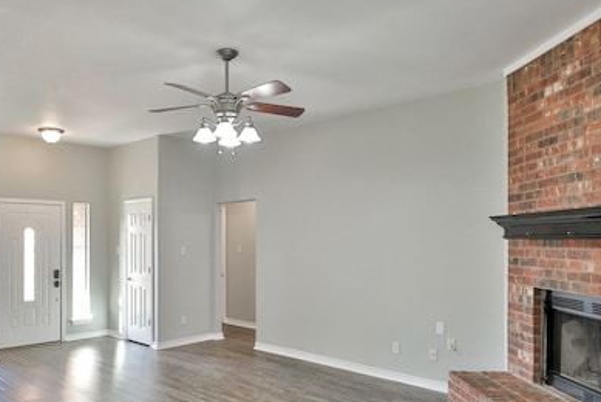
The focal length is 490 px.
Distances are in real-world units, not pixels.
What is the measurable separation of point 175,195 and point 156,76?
274 cm

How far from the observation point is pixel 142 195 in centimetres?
660

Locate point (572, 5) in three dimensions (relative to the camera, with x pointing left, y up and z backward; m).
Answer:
(-1.61, 1.17, -3.35)

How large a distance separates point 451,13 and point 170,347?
200 inches

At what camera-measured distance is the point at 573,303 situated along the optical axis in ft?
12.0

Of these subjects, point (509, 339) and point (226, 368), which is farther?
point (226, 368)

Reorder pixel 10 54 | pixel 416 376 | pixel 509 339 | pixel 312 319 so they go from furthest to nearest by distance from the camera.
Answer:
pixel 312 319 > pixel 416 376 > pixel 509 339 > pixel 10 54

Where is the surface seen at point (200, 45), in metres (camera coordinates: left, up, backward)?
(0.72, 1.09, -3.50)

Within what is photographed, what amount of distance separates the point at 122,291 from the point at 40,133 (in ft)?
8.25

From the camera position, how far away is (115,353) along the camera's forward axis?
19.4 feet

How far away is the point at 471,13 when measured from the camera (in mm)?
3338

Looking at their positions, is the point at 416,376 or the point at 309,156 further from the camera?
the point at 309,156

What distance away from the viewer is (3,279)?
5958 mm

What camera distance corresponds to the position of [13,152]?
20.3ft

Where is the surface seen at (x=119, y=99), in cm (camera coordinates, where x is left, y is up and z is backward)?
(179, 99, -471)

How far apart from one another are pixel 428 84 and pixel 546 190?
4.65ft

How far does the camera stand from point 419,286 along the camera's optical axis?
5101 mm

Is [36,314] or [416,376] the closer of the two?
[416,376]

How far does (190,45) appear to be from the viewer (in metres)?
3.49

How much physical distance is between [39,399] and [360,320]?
3.36 m

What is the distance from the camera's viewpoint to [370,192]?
554 centimetres

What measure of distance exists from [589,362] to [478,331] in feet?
3.84

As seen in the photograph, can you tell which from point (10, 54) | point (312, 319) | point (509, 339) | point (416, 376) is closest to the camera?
point (10, 54)
